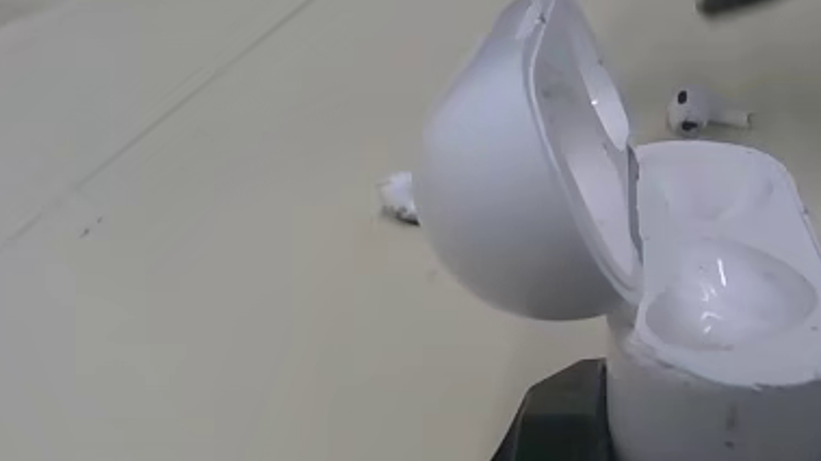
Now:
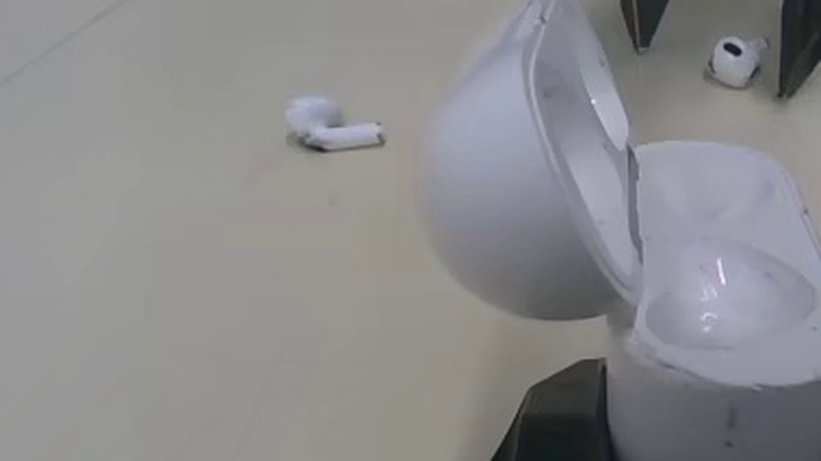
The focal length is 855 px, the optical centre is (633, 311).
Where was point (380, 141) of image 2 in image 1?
hidden
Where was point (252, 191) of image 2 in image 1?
[348, 263]
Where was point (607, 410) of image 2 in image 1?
on the gripper
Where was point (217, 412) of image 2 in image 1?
out of view
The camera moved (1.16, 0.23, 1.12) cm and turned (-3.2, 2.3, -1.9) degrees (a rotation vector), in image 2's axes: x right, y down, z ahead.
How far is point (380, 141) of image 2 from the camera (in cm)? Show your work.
In image 1: hidden, so can't triangulate
Depth by eye ~ 24.2 cm
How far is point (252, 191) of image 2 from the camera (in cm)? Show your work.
In image 1: (348, 263)
Lens distortion: small
Corrected for the turn = (348, 263) rotated by (3.2, -2.3, 1.9) degrees = (310, 204)
Disparity in x = 310 - 252 = 58 px
Pixels from centre = 310 - 633 = -323 px
Depth = (focal length * move right - pixels from centre * move ahead) / disparity = (855 * 1.16 - (-323) * 1.12) / 58 = (991.8 - (-361.76)) / 58 = 1353.56 / 58 = 23.3 cm
